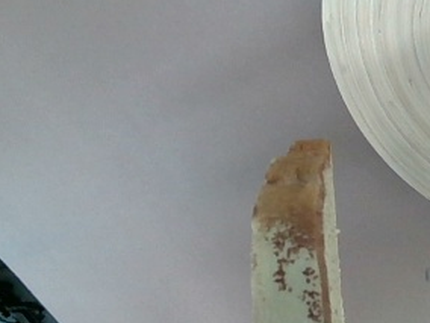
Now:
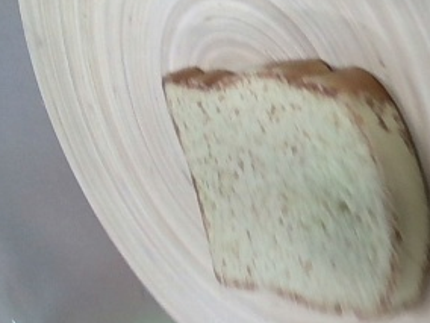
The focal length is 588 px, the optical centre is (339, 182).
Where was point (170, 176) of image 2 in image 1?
out of view
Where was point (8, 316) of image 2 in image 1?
out of view
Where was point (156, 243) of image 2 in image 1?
out of view
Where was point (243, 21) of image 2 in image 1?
out of view
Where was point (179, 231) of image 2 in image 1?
out of view
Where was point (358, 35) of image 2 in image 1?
out of view
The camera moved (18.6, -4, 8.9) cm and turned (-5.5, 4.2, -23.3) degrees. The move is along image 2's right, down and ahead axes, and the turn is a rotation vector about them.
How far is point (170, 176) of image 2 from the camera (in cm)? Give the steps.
In image 1: out of view, so can't triangulate
Depth by eye: about 34.6 cm
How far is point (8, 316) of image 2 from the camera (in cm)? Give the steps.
In image 1: out of view, so can't triangulate
Depth by eye: about 90.5 cm
